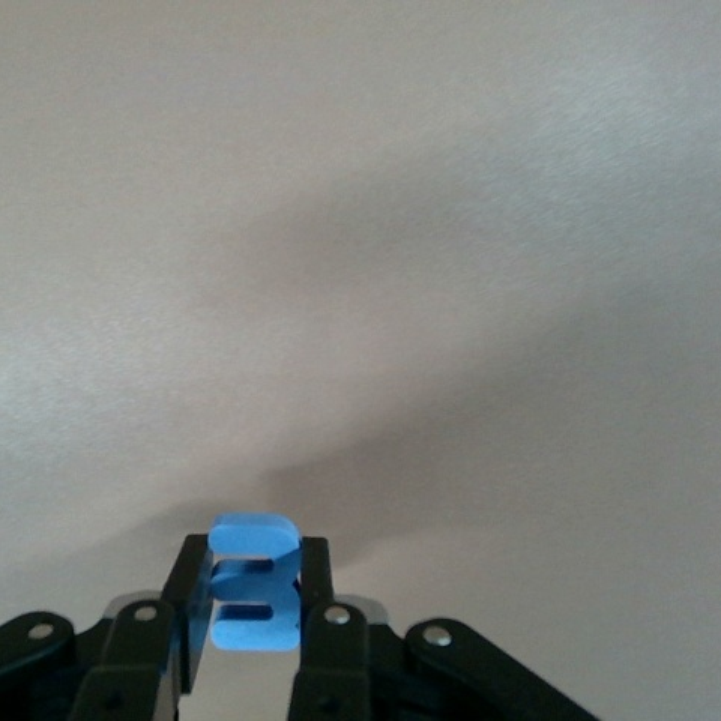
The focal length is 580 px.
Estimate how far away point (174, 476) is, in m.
0.190
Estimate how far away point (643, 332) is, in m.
0.184
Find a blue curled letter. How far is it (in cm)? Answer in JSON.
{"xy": [254, 585], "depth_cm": 14.5}
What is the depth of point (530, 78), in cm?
17.6
